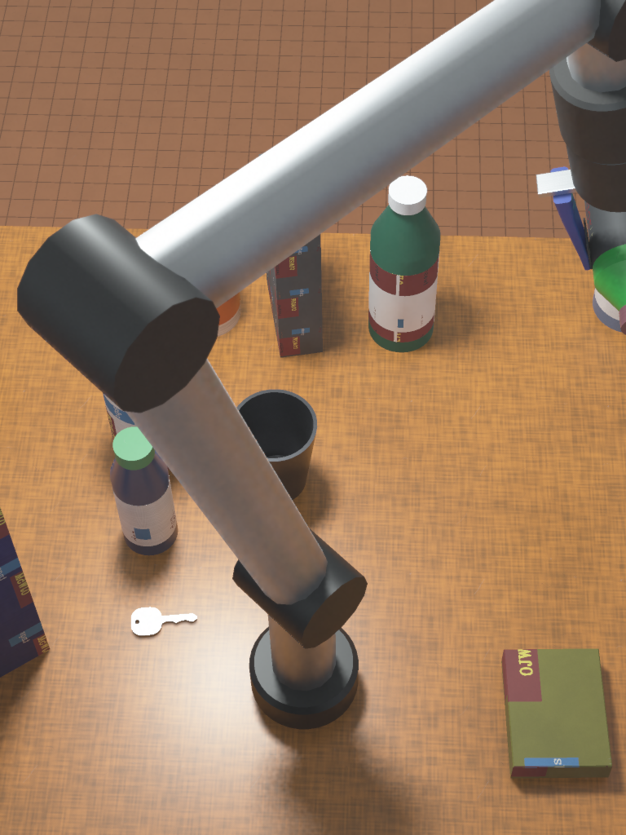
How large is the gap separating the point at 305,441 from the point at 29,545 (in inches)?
9.34

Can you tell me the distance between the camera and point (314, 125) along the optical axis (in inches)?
30.16

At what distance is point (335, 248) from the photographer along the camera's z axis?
4.729ft

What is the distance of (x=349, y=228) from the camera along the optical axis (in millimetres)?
2250

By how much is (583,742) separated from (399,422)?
32.1 cm

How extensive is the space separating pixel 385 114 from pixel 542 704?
0.548m

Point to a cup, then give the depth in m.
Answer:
[283, 433], 1.291 m

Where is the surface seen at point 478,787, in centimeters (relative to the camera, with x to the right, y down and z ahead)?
(12.1, 27.0, 115.3)

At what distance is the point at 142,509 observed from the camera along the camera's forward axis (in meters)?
1.205

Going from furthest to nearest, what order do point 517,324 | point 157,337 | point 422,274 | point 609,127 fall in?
point 517,324, point 422,274, point 609,127, point 157,337

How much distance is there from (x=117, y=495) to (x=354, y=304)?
318 millimetres

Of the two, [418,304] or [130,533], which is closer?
[130,533]

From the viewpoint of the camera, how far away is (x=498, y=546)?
1265 millimetres

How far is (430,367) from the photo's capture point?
136.5 cm

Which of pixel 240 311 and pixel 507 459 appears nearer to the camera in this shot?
pixel 507 459

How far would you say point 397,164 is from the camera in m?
0.779

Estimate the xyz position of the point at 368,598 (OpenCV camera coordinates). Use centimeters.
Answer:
(4.3, 14.2, 124.1)

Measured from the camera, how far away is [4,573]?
1104 mm
